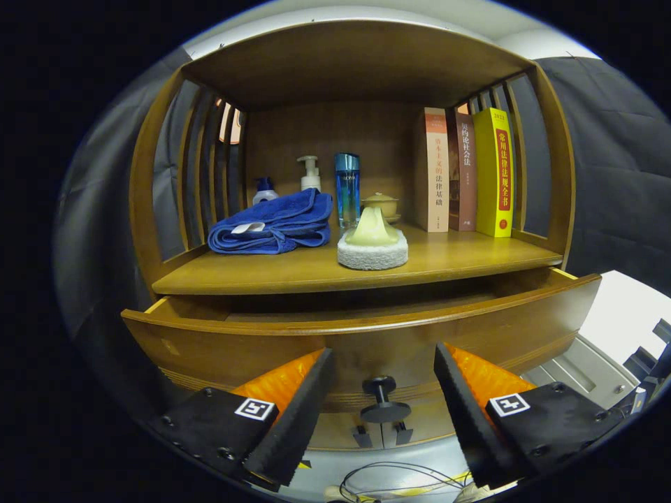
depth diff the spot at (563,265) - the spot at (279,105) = -25.4 cm
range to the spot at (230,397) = 6.8 cm
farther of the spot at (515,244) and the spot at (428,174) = the spot at (428,174)
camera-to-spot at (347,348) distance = 13.1 cm
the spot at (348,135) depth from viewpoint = 47.3 cm
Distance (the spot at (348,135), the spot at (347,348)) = 51.2 cm
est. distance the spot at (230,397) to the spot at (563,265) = 36.4 cm
